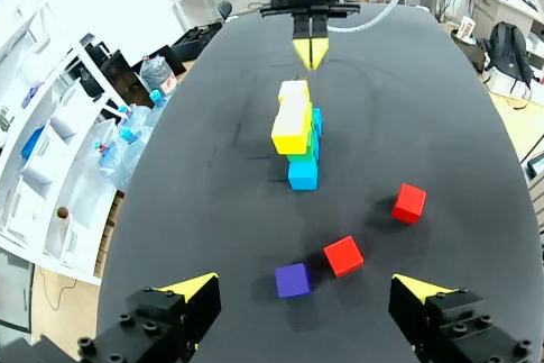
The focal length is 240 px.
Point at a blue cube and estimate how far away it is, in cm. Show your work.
Location: (304, 170)
Edge pixels: (288, 175), (317, 175)
Size in the image = 317 - 288 = 29 px
True size ≈ 3.4 cm
Distance = focal length * true size / size in the image = 240 * 3.4 / 29 = 28.1 cm
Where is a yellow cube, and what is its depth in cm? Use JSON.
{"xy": [296, 90], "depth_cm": 25.4}
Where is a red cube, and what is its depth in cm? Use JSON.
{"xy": [411, 197], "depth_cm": 23.9}
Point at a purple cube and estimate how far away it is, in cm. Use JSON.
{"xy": [291, 277], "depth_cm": 22.1}
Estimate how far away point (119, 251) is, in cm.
29.6
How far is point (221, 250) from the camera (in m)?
0.276
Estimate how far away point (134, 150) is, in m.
0.970
